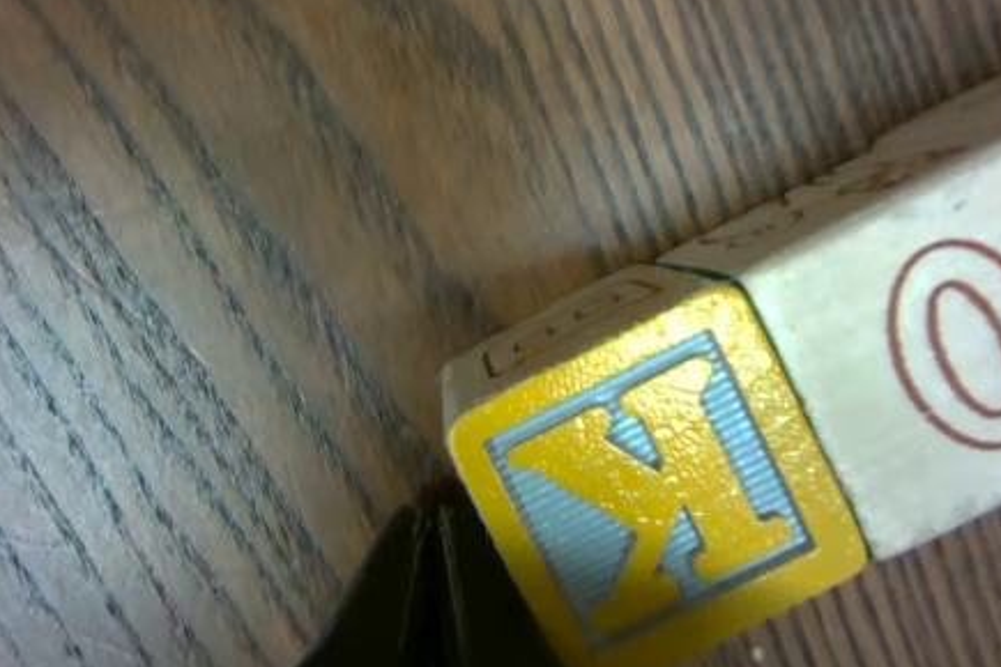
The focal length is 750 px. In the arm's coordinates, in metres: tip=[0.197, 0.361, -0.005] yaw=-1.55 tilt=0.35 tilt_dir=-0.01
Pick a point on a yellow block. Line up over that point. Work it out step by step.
Yellow block: pixel (643, 463)
Where the gripper would land: (426, 535)
Offset right in the image ≈ 0.021 m
Offset up in the image ≈ 0.019 m
Image right, in the arm's axes = (cos(yaw), sin(yaw)) = (cos(-1.55), sin(-1.55)) = (0.021, -1.000)
Image up, in the arm's axes = (-sin(yaw), cos(yaw)) = (1.000, 0.021)
Move = offset right × image right + offset up × image up = 0.021 × (0.021, -1.000) + 0.019 × (1.000, 0.021) = (0.019, -0.021) m
New position = tip + move = (0.197, 0.361) + (0.019, -0.021) = (0.216, 0.340) m
Distance to move = √(0.019² + (-0.021)²) = 0.028 m
Lined up to begin with (within 0.02 m)? 0.028 ≥ 0.02, so no
